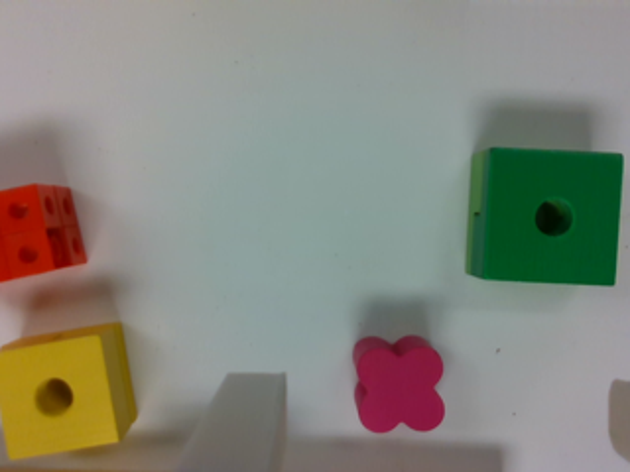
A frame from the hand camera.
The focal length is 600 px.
**Question:** How far is point (538, 140) located from point (569, 378) (millimetres)? Reply in plain English.
**Answer:** ~120 millimeters

**Question:** the depth at point (571, 280) (millimetres)? Reply in plain English.
**Answer:** Depth: 273 millimeters.

**Question:** What's the depth of point (463, 413) in this frame (millimetres)? Reply in plain English.
**Answer:** Maybe 305 millimeters.

**Question:** Depth of point (164, 286) from the viewer (millimetres)? Reply in plain English.
**Answer:** Its depth is about 298 millimeters.

**Question:** I'd like the distance from the camera to point (229, 309). [millimetres] Reply in plain English.
**Answer:** That's 300 millimeters.

